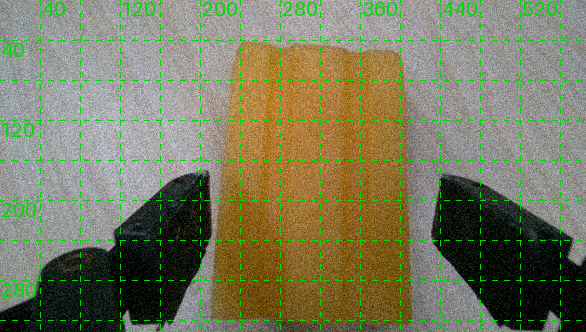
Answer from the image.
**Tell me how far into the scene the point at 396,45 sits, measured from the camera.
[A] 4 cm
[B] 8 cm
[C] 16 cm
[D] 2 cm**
C

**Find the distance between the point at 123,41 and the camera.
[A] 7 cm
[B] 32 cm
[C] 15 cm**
C

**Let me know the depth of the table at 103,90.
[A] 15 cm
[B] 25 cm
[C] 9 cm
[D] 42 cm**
A

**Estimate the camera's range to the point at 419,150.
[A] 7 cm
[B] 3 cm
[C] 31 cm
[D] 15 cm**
D

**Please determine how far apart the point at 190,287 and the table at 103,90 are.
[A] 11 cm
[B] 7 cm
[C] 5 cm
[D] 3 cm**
A

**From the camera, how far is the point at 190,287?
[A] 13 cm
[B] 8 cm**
A

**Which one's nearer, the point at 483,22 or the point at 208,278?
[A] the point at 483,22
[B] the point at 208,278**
B

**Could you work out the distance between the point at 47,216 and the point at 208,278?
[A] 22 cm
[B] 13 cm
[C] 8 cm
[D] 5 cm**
C

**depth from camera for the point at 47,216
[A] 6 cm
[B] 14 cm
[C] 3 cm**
B

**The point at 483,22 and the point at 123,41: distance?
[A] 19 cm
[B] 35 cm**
A

